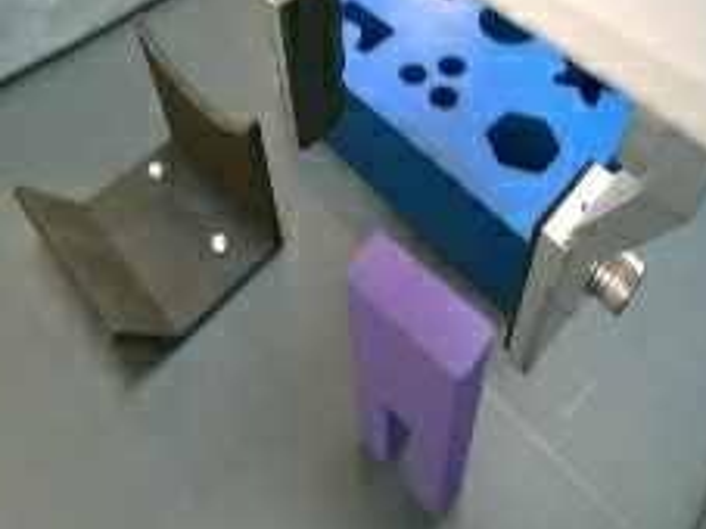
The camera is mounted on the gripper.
Q: If the block at (x=412, y=381) slides left in the image, does the sideways gap between it and the dark fixture at (x=157, y=210) get smaller?
[A] yes [B] no
A: A
Q: To slide the block at (x=412, y=381) away from the dark fixture at (x=157, y=210), which way should I push it, right or left, from the camera's view?
[A] right [B] left
A: A
Q: To slide the blue board at (x=468, y=116) to the horizontal centre of the photo, which way should it move, left or right?
[A] left [B] right
A: A
Q: Assuming the block at (x=412, y=381) and the dark fixture at (x=157, y=210) were identical in real size, which would cover more pixels, the dark fixture at (x=157, y=210) or the block at (x=412, y=381)?
[A] the dark fixture [B] the block
A: B
Q: If you cropped rows off the bottom of the photo one at a time, which of the dark fixture at (x=157, y=210) or the block at (x=412, y=381) would disappear first?
[A] the dark fixture [B] the block
A: B
